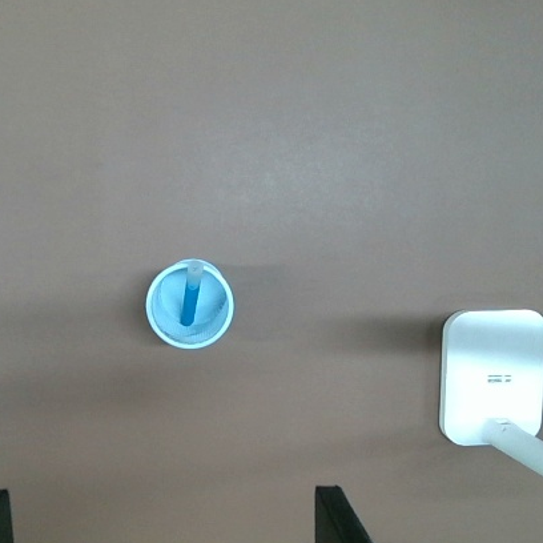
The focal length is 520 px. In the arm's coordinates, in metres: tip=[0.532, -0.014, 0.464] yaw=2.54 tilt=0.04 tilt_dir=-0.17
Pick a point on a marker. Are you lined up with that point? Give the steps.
Marker: at (190, 297)
Where the gripper would land: (198, 307)
Error right in the picture ≈ -0.009 m
Error up in the picture ≈ 0.015 m
Picture right, in the arm's axes = (cos(yaw), sin(yaw)) = (cos(2.54), sin(2.54)) = (-0.824, 0.566)
Picture up, in the arm's axes = (-sin(yaw), cos(yaw)) = (-0.566, -0.824)
Move = error right × picture right + error up × picture up = -0.009 × (-0.824, 0.566) + 0.015 × (-0.566, -0.824) = (-0.001, -0.017) m
Target = tip + move = (0.532, -0.014) + (-0.001, -0.017) = (0.531, -0.031) m
Length of the move = √((-0.001)² + (-0.017)²) = 0.017 m
Lined up (within 0.02 m)? 0.017 < 0.02, so yes
